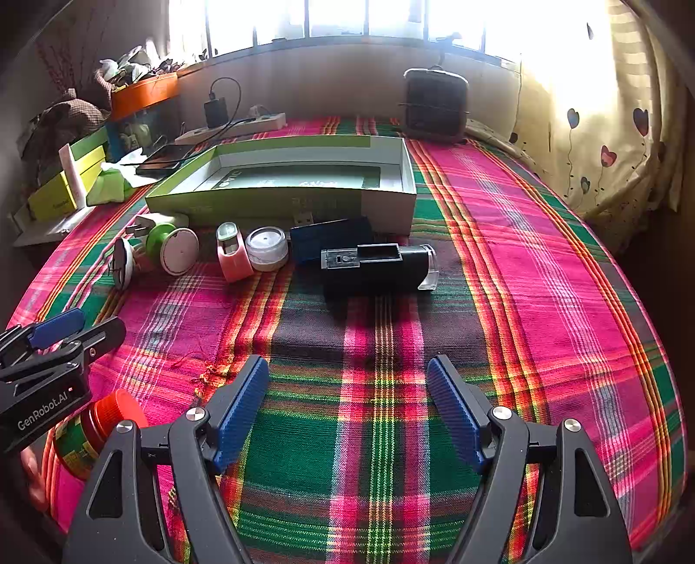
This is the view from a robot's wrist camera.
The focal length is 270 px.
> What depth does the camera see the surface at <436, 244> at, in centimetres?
About 18.7 centimetres
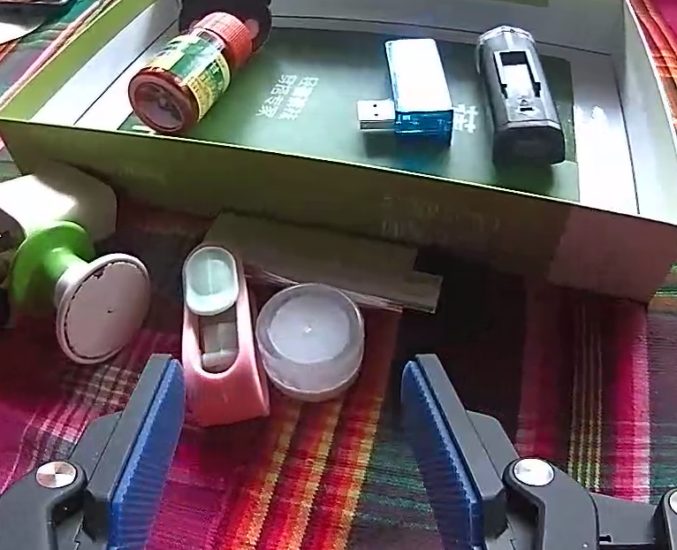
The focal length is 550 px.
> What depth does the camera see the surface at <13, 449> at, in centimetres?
About 13.4 centimetres
